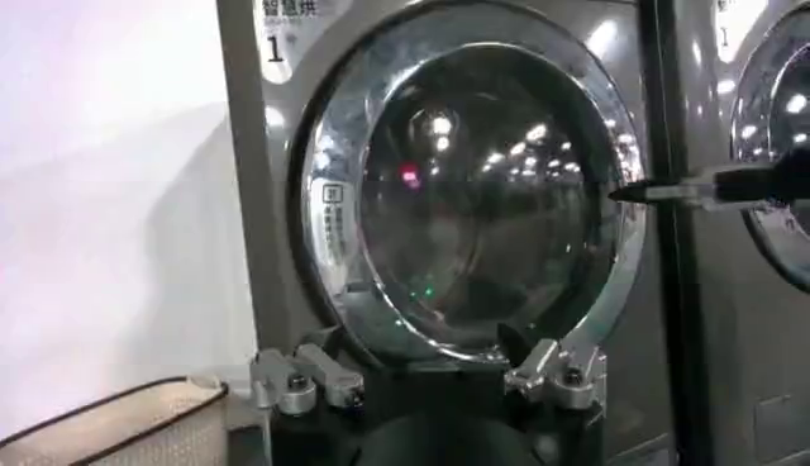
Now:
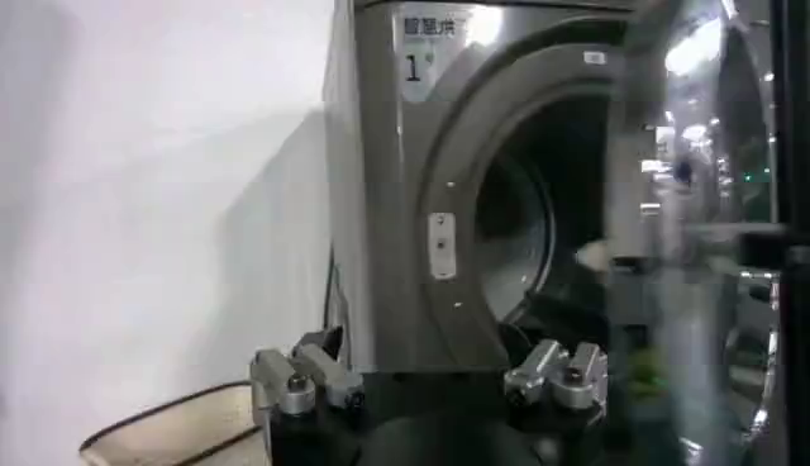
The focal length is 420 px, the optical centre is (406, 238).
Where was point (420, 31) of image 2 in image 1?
[280, 12]
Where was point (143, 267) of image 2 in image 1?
[64, 271]
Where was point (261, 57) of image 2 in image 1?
[180, 52]
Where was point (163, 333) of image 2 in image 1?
[90, 338]
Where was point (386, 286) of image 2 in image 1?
[263, 265]
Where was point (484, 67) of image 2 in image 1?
[348, 47]
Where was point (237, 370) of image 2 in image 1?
[171, 370]
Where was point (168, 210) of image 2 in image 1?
[89, 211]
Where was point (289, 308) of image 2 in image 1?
[223, 304]
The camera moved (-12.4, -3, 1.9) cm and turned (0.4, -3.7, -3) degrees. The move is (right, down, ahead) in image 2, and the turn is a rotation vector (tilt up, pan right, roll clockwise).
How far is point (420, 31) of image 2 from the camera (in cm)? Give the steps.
Match in image 1: (280, 12)
Lens distortion: small
Without the rotation = (280, 12) rotated by (-0.4, 3.7, 3) degrees = (321, 14)
Disparity in x = 321 − 420 = -99 px
Pixels from centre = 321 − 406 = -85 px
Depth = (focal length × move right − pixels from centre × move ahead) / disparity = (420 × (-12.4) − (-85) × 1.9) / (-99) = (-5208 − (-161.5)) / (-99) = -5046.5 / (-99) = 51.0 cm
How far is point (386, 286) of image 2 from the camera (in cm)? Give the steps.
Match in image 1: (263, 265)
Lens distortion: small
Without the rotation = (263, 265) rotated by (-0.4, 3.7, 3) degrees = (291, 261)
Disparity in x = 291 − 386 = -95 px
Pixels from centre = 291 − 406 = -115 px
Depth = (focal length × move right − pixels from centre × move ahead) / disparity = (420 × (-12.4) − (-115) × 1.9) / (-95) = (-5208 − (-218.5)) / (-95) = -4989.5 / (-95) = 52.5 cm
